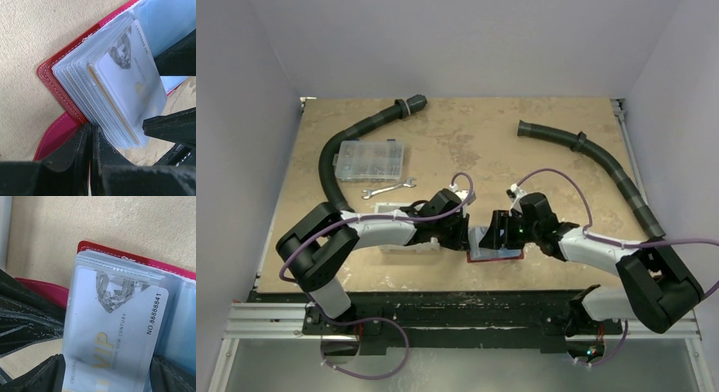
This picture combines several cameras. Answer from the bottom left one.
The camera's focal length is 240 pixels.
hey which is further back, the spot at column 95, row 346 or the spot at column 21, row 253
My answer is the spot at column 21, row 253.

Estimate depth: the spot at column 144, row 328.
13.5cm.

The spot at column 170, row 329 is how far from the camera?
Roughly 13.5cm from the viewpoint.

